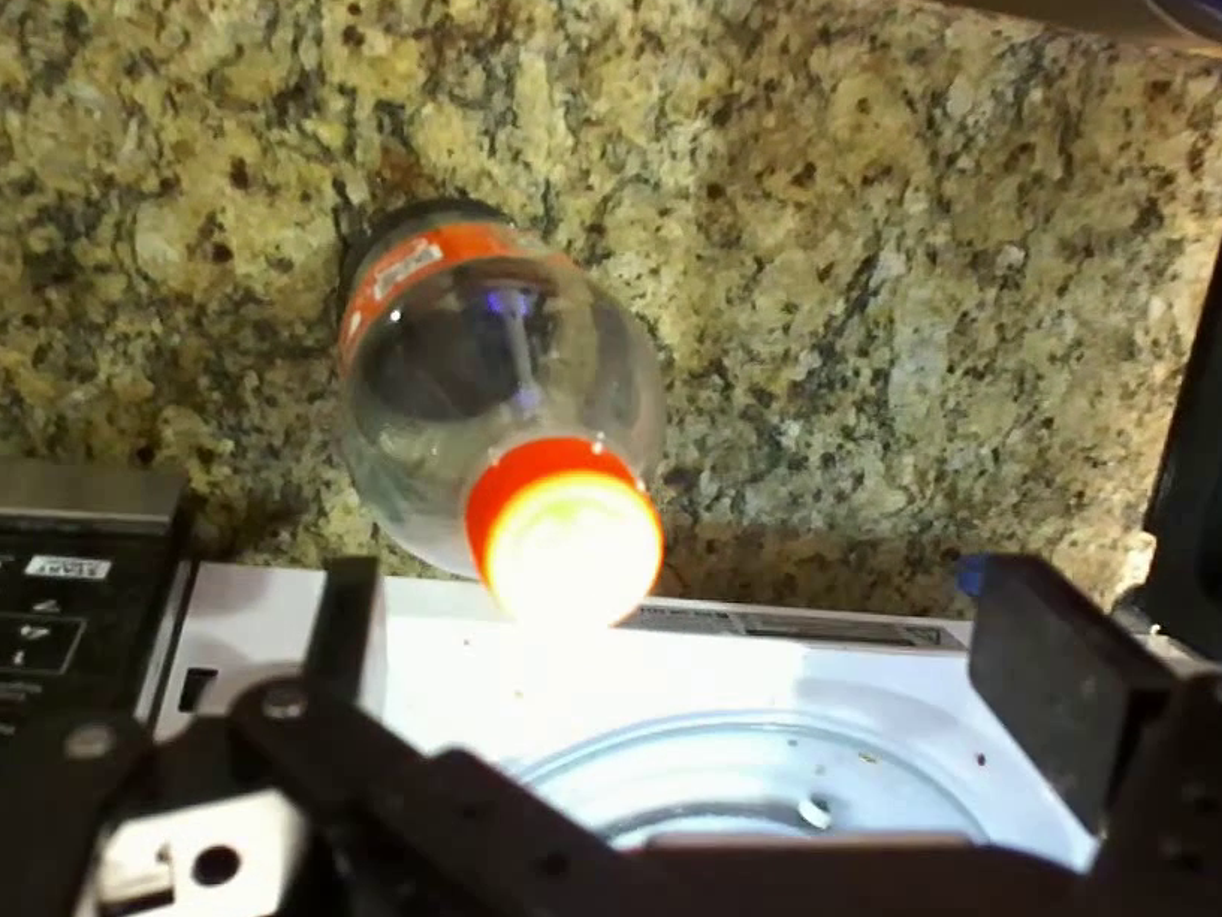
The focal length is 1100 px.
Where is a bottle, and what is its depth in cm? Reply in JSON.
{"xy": [500, 356], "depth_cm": 21.3}
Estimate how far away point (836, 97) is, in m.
0.372
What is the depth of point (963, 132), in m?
0.382
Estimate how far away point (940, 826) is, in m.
0.403
